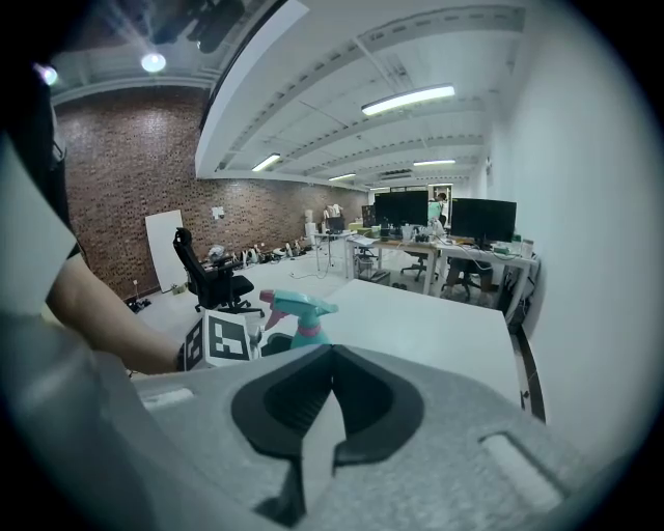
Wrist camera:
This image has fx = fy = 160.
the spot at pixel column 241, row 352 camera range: 0.15 m.
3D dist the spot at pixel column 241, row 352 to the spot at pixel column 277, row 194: 5.17 m.
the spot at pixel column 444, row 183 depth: 4.11 m.
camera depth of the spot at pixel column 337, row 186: 5.37 m.
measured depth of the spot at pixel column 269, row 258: 3.99 m.
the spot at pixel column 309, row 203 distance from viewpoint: 5.45 m.
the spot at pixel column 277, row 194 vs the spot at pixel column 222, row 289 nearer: The spot at pixel column 222, row 289.
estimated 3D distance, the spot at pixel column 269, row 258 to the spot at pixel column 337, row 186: 3.59 m.
